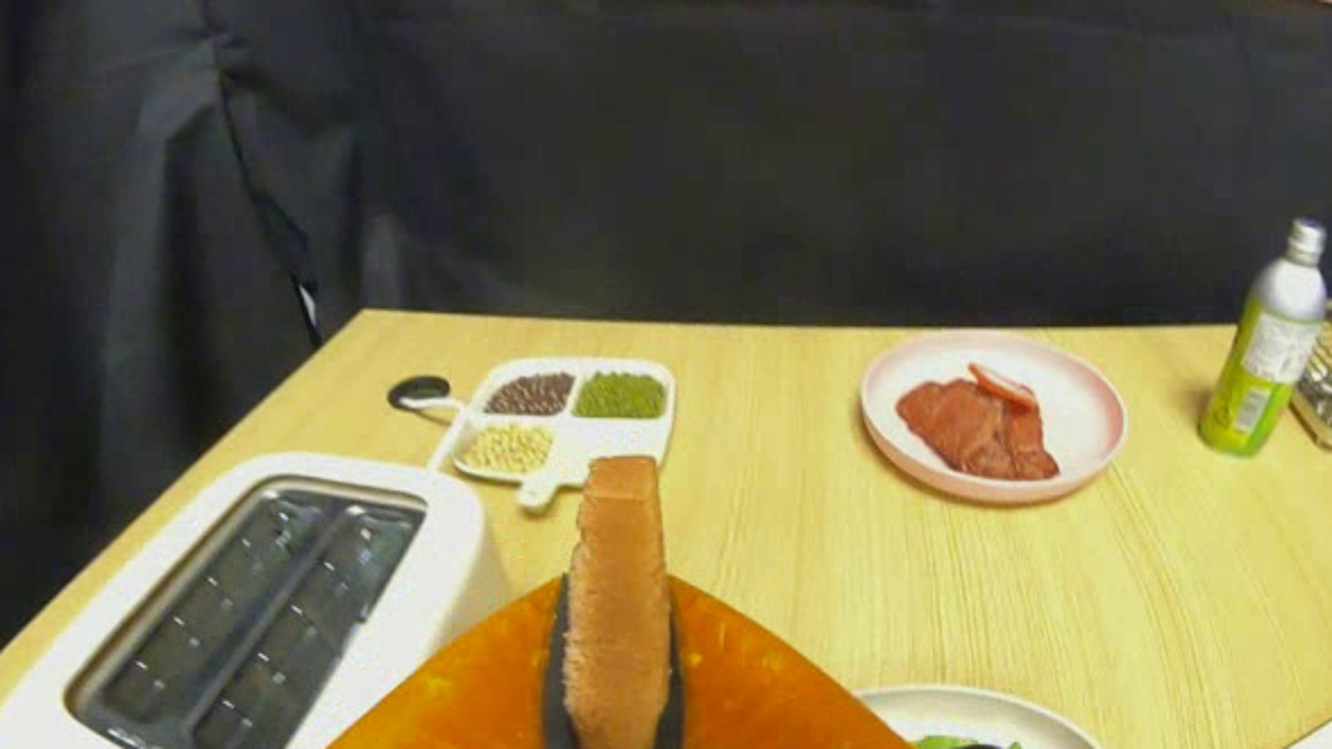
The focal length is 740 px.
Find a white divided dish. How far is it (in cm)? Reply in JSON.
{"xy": [582, 436], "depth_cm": 52.5}
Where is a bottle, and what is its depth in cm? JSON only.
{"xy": [1237, 414], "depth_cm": 40.3}
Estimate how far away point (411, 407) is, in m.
0.599
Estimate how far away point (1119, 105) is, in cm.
59.3
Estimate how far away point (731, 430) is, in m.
0.555
